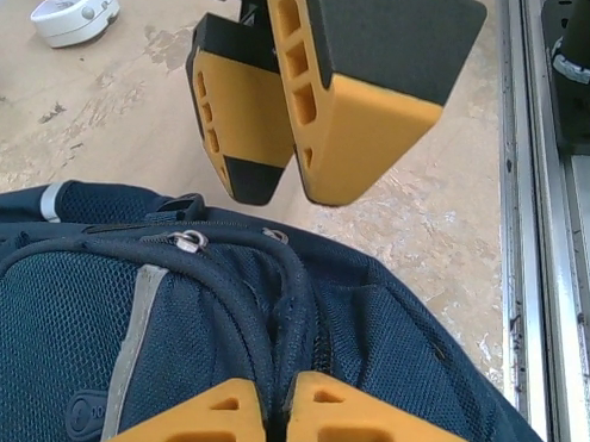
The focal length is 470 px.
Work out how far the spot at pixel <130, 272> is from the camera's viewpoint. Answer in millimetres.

about 119 mm

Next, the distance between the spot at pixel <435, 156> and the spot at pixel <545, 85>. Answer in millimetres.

about 118 mm

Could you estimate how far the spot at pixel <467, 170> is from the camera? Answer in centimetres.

about 34.8 cm

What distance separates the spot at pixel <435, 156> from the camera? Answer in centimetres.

about 36.0 cm

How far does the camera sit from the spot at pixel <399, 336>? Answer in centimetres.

about 12.1 cm

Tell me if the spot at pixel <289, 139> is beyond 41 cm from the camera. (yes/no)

no

